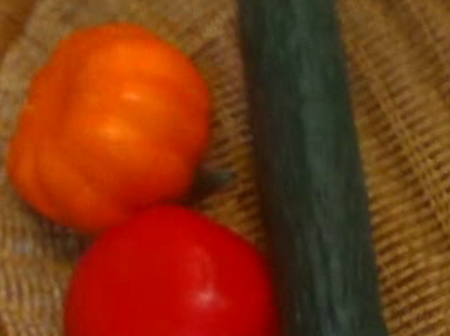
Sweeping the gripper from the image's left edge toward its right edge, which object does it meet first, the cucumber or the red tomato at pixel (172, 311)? The red tomato.
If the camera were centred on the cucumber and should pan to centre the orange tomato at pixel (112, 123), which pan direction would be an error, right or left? Right.
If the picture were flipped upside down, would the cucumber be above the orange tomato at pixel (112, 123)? Yes.
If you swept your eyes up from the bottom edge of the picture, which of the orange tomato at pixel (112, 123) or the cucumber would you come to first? The cucumber.
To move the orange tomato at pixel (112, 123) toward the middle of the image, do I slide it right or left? Right.
